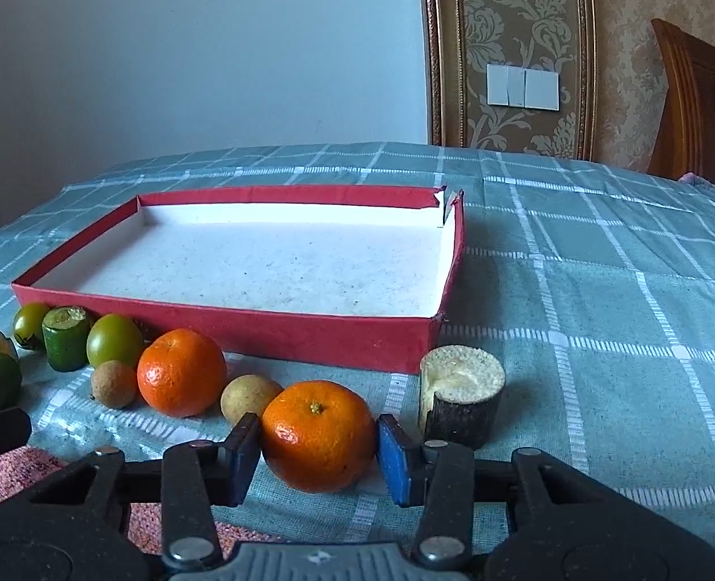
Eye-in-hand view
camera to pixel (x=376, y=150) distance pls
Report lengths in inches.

24.1in

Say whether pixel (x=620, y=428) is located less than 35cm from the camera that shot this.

yes

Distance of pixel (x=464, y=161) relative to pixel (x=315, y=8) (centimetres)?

50.0cm

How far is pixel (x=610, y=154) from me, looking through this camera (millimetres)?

898mm

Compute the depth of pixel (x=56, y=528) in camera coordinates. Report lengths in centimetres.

4.7cm

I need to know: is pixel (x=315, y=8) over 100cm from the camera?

no

